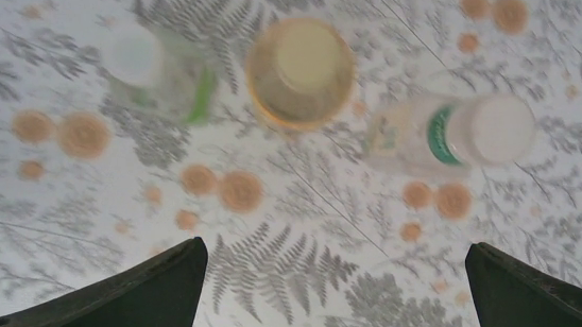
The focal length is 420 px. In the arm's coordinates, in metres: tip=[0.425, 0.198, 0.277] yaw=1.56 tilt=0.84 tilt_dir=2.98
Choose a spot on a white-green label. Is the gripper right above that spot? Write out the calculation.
White-green label: at (423, 135)
Spot straight below the gripper: (296, 203)
Offset right in the picture ~ 0.075 m
Offset up in the picture ~ 0.053 m
Picture right, in the arm's axes = (cos(yaw), sin(yaw)) = (cos(1.56), sin(1.56)) = (0.011, 1.000)
Picture up, in the arm's axes = (-sin(yaw), cos(yaw)) = (-1.000, 0.011)
Move = offset right * picture right + offset up * picture up = 0.075 * (0.011, 1.000) + 0.053 * (-1.000, 0.011) = (-0.052, 0.076) m
Goal = tip + move = (0.425, 0.198) + (-0.052, 0.076) = (0.373, 0.274) m
Distance to move = sqrt((-0.052)**2 + 0.076**2) = 0.092 m
Lined up (within 0.02 m)? 0.092 >= 0.02, so no
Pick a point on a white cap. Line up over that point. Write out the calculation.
White cap: at (499, 127)
Spot straight below the gripper: (296, 203)
Offset right in the picture ~ 0.096 m
Offset up in the picture ~ 0.052 m
Picture right, in the arm's axes = (cos(yaw), sin(yaw)) = (cos(1.56), sin(1.56)) = (0.011, 1.000)
Picture up, in the arm's axes = (-sin(yaw), cos(yaw)) = (-1.000, 0.011)
Move = offset right * picture right + offset up * picture up = 0.096 * (0.011, 1.000) + 0.052 * (-1.000, 0.011) = (-0.051, 0.097) m
Goal = tip + move = (0.425, 0.198) + (-0.051, 0.097) = (0.374, 0.295) m
Distance to move = sqrt((-0.051)**2 + 0.097**2) = 0.110 m
Lined up already (within 0.02 m)? 0.110 >= 0.02, so no
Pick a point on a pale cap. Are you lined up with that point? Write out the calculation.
Pale cap: at (303, 57)
Spot straight below the gripper: (296, 203)
Offset right in the picture ~ -0.008 m
Offset up in the picture ~ 0.081 m
Picture right, in the arm's axes = (cos(yaw), sin(yaw)) = (cos(1.56), sin(1.56)) = (0.011, 1.000)
Picture up, in the arm's axes = (-sin(yaw), cos(yaw)) = (-1.000, 0.011)
Move = offset right * picture right + offset up * picture up = -0.008 * (0.011, 1.000) + 0.081 * (-1.000, 0.011) = (-0.081, -0.007) m
Goal = tip + move = (0.425, 0.198) + (-0.081, -0.007) = (0.344, 0.191) m
Distance to move = sqrt((-0.081)**2 + (-0.007)**2) = 0.081 m
Lined up (within 0.02 m)? 0.081 >= 0.02, so no
